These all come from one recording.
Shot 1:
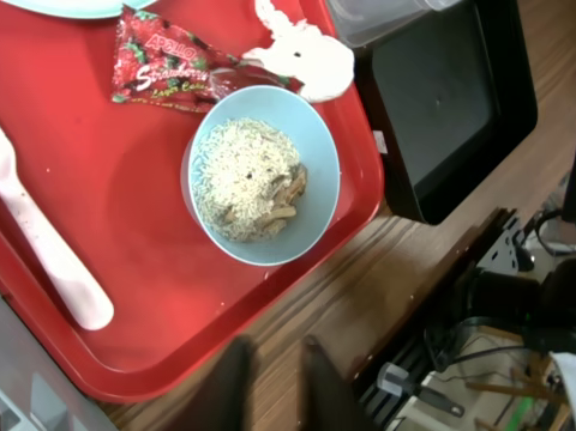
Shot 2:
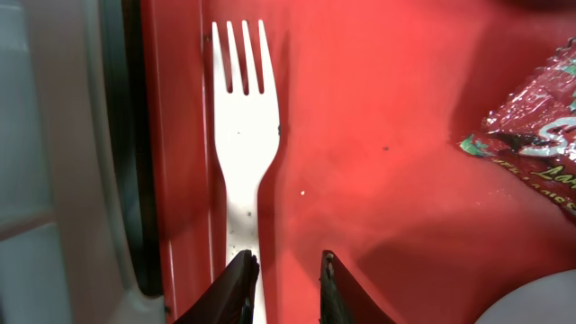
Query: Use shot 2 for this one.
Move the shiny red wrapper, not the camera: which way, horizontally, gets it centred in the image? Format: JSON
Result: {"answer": "left"}
